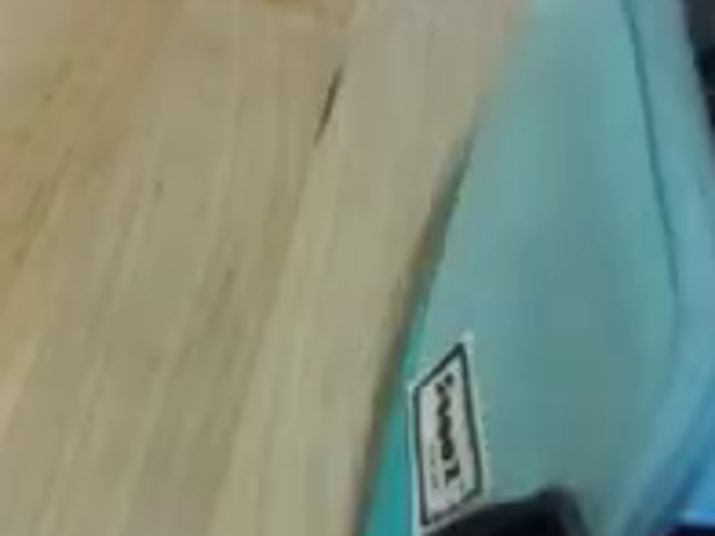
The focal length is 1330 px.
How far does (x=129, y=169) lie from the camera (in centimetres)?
32.4

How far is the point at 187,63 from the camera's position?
1.157 ft

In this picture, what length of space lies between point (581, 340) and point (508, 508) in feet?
0.126

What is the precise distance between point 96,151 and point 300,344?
0.074 meters

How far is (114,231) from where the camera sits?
31.0 cm

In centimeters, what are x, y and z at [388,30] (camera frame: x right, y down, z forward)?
(0.8, -6.4, 37.5)

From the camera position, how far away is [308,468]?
0.275 m

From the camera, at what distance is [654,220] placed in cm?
20.1

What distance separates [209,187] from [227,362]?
5.3 centimetres

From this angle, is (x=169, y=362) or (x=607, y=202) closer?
(x=607, y=202)

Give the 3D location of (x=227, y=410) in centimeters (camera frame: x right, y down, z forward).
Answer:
(-2.8, 3.1, 28.2)

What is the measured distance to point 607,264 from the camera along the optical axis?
0.204 metres

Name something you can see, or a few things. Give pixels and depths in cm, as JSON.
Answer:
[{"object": "bag", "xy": [585, 326], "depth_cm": 20.4}]

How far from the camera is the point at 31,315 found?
0.290 meters

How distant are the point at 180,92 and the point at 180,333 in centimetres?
7.8

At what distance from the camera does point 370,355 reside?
0.298m
